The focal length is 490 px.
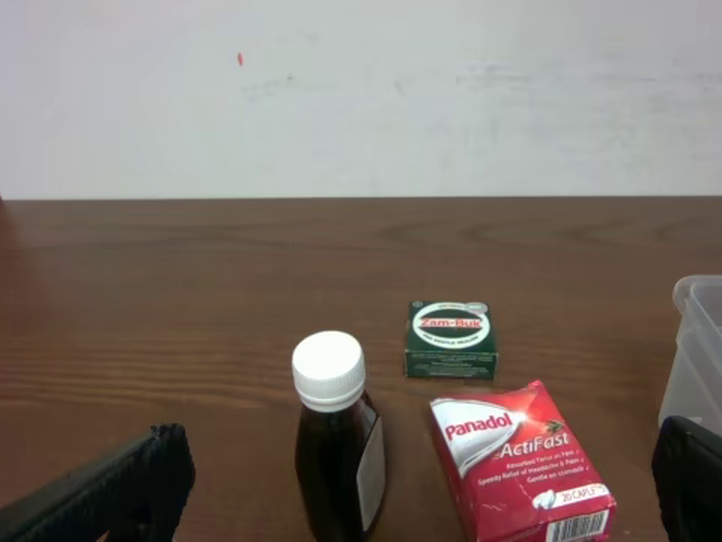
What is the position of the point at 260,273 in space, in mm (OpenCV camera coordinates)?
(-95, 2, 486)

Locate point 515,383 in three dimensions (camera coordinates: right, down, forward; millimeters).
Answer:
(107, 78, 330)

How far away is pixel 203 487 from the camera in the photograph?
28.6cm

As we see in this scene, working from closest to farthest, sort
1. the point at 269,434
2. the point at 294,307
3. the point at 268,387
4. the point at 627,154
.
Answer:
the point at 269,434 → the point at 268,387 → the point at 294,307 → the point at 627,154

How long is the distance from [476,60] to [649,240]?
0.877 ft

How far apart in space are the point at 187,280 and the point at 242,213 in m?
0.152

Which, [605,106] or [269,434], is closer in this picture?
[269,434]

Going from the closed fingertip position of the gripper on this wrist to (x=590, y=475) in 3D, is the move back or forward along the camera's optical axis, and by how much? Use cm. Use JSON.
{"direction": "forward", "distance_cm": 13.0}

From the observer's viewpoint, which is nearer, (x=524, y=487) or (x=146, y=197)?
(x=524, y=487)

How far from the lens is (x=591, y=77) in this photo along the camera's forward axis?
0.512 meters

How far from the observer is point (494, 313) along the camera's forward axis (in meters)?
0.400

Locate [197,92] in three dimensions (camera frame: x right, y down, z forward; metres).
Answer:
(-0.187, -0.207, 0.587)

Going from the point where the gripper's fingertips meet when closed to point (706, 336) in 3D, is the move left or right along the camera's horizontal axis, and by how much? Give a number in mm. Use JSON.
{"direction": "right", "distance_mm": 155}

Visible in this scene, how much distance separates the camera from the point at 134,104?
604 mm

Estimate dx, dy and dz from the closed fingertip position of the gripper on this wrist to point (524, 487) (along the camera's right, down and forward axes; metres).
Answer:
(0.069, 0.069, 0.130)

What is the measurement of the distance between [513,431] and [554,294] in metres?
0.197

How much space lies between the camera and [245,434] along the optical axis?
0.315 meters

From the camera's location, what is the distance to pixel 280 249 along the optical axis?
1.725 feet

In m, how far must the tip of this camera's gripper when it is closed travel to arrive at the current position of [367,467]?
0.148

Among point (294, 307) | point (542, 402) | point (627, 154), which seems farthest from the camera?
point (627, 154)

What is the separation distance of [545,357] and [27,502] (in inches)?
13.22

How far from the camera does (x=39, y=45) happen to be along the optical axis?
1.916 feet

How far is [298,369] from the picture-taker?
0.201 metres

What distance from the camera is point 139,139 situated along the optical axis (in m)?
0.628

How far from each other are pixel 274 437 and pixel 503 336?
18.4 cm

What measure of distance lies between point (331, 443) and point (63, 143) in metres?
0.608
